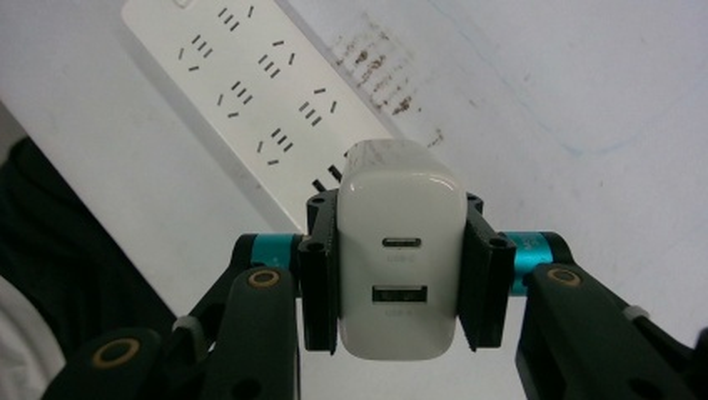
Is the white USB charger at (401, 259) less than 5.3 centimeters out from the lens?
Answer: no
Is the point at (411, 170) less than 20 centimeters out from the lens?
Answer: yes
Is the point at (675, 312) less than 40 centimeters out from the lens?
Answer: yes
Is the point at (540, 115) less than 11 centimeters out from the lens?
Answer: no
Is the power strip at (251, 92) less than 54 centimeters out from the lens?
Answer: yes
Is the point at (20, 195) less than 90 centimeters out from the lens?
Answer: yes
